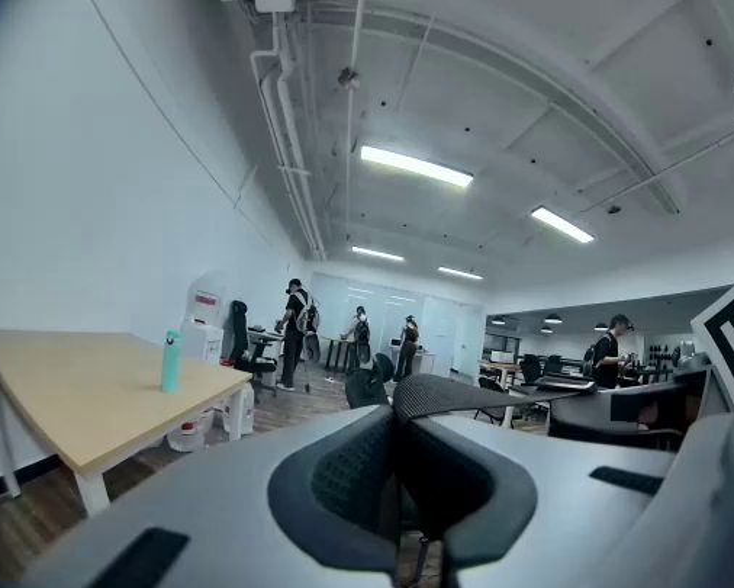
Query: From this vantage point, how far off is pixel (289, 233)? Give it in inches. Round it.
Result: 191 inches.
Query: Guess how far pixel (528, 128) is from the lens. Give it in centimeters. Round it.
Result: 226 centimeters.
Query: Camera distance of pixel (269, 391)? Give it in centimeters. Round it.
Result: 329 centimeters.
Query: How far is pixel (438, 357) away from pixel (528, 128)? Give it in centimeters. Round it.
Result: 561 centimeters.
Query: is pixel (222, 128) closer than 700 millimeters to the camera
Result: No.
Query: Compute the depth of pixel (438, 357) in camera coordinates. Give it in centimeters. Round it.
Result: 586 centimeters.
